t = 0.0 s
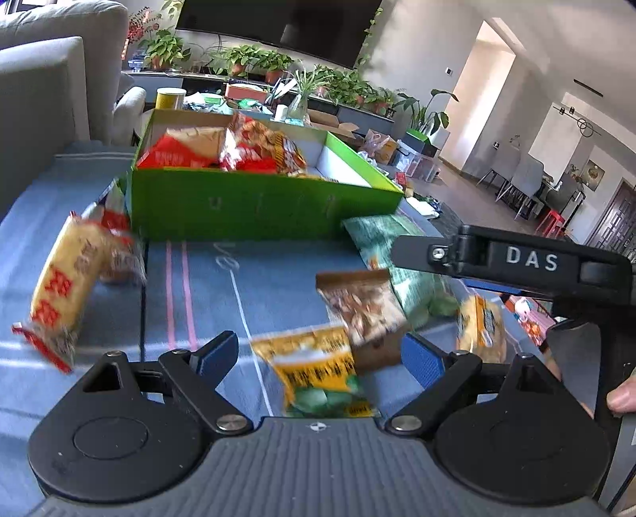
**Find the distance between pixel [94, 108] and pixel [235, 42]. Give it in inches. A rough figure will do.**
73

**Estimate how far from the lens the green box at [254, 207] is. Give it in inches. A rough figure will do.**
9

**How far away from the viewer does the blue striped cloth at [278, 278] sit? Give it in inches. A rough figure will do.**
8

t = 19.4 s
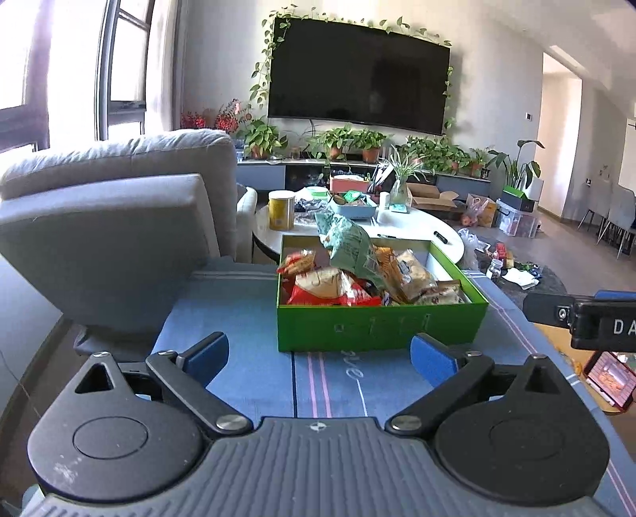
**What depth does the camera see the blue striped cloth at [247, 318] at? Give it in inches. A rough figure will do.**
14

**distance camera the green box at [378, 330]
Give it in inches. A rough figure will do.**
12

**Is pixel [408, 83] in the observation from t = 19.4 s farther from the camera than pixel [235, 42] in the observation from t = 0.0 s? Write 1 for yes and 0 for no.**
1

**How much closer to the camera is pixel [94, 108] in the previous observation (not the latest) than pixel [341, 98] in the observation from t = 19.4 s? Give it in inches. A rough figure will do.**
65

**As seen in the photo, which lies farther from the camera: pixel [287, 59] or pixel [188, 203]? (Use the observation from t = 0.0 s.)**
pixel [287, 59]

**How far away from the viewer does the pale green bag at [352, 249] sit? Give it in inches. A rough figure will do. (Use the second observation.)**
13

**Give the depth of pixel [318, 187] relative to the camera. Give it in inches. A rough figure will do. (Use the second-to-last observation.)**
9

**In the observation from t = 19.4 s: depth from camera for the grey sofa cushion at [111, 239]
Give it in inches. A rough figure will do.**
15

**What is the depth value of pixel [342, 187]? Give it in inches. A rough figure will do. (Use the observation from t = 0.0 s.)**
10

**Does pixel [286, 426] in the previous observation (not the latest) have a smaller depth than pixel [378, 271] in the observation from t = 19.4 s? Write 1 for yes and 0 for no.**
1

